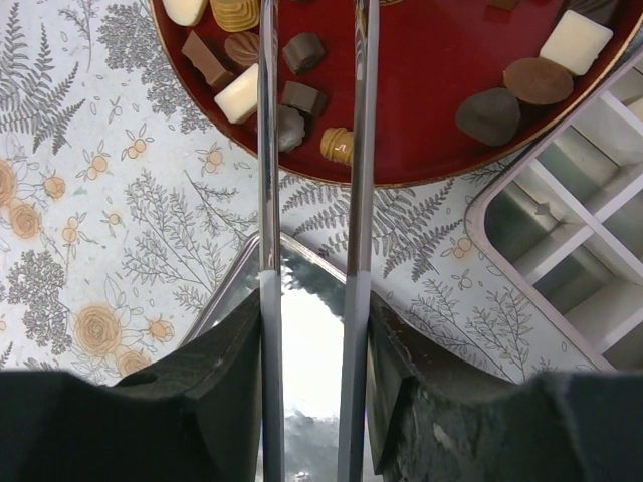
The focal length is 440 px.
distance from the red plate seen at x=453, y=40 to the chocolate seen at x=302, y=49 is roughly 9.2 cm
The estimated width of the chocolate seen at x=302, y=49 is 2.4 cm.
